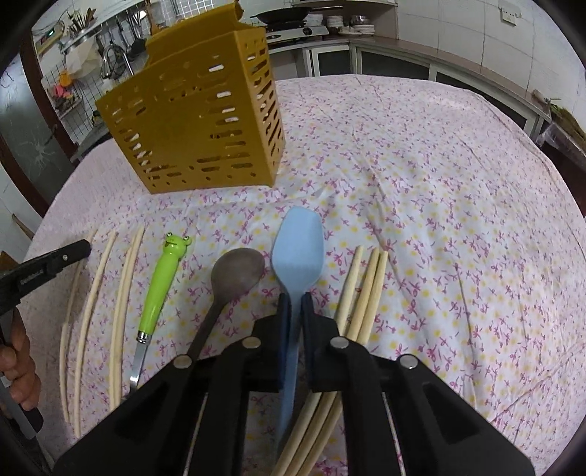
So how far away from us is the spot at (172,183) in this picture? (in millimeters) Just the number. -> 202
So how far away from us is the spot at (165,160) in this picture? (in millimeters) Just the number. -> 177
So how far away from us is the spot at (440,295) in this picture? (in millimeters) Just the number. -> 117
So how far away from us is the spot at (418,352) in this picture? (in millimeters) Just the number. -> 101
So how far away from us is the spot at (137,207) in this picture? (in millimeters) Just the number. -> 207
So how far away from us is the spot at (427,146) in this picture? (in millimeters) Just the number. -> 199
